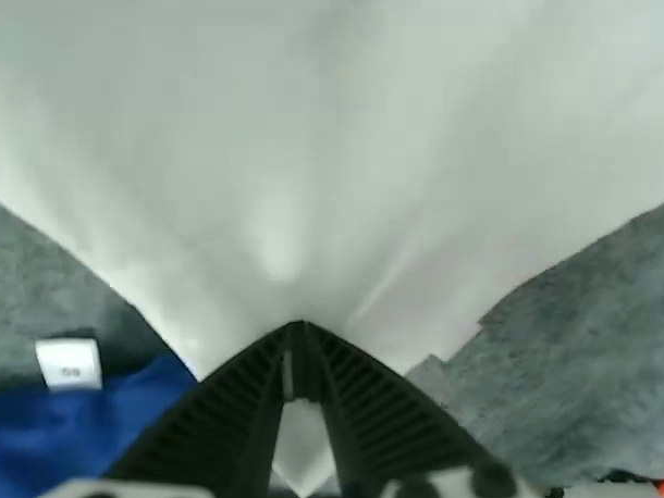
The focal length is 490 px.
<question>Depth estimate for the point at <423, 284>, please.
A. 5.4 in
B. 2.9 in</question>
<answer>A</answer>
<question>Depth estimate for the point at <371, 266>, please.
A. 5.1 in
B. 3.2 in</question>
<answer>A</answer>
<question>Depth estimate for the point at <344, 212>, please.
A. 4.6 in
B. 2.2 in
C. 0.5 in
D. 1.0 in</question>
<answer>A</answer>
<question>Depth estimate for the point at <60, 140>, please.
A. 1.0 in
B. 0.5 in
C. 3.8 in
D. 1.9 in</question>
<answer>C</answer>
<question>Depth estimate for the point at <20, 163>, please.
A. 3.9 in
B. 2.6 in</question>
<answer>A</answer>
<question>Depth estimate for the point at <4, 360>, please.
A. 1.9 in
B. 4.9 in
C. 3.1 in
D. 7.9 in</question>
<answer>B</answer>
